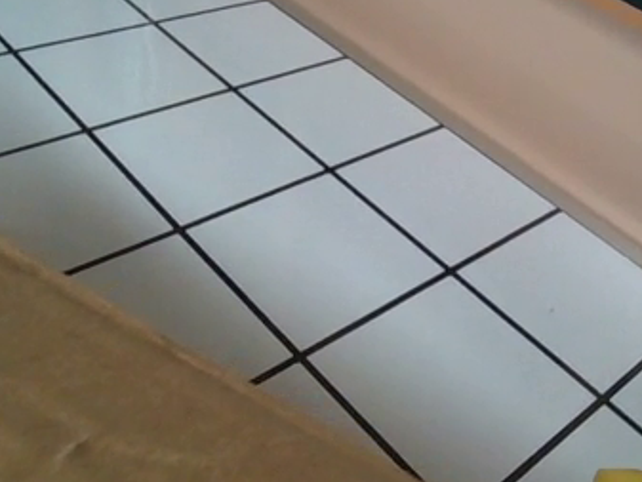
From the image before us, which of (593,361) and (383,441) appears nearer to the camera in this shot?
(383,441)

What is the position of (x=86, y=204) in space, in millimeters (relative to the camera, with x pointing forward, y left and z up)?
(396, 119, 19)

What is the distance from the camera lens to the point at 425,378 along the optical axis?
336mm

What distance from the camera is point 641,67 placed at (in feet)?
1.356

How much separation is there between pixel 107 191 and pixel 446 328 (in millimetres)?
191

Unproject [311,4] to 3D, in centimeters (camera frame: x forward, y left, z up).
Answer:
(61.3, 0.7, 19.2)

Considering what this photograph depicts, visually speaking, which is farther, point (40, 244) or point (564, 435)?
point (40, 244)

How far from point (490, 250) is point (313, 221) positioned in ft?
0.321

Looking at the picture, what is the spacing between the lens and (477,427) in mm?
320

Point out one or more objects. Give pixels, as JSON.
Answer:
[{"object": "cardboard wall", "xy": [61, 456]}]

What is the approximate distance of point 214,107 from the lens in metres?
0.477

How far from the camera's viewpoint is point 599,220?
0.446m

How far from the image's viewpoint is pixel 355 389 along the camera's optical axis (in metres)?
0.328

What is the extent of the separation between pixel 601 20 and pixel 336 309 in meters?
0.233

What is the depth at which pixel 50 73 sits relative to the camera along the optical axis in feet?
1.583

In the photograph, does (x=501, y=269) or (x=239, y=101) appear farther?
(x=239, y=101)

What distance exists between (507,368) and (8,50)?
1.220 feet

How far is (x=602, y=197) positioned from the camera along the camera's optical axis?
18.11 inches
